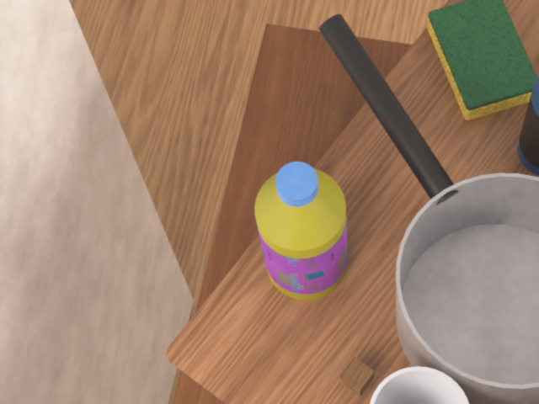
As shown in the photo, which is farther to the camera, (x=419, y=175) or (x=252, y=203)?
(x=252, y=203)

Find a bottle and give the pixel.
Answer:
(302, 231)

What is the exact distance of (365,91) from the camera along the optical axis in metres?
0.924

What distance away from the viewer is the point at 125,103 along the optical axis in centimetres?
214.9

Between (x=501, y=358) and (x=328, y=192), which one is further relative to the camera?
(x=501, y=358)

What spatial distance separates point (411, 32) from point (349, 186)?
47.50 inches

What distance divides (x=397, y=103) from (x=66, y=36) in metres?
0.391

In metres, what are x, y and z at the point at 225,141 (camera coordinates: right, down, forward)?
(-0.079, -0.108, 2.102)

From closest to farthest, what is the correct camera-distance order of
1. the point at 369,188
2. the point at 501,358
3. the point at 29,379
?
the point at 501,358
the point at 369,188
the point at 29,379

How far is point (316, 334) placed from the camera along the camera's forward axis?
96.1 centimetres

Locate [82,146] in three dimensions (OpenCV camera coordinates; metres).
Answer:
(-0.201, -0.060, 1.262)

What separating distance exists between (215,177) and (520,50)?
1.103 metres

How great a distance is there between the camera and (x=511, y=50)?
40.30 inches

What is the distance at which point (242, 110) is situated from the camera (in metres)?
2.125

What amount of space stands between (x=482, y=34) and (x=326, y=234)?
280 mm

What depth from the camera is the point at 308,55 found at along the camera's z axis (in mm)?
1067

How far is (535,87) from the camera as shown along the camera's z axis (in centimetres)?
91.2

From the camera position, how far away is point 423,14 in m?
2.177
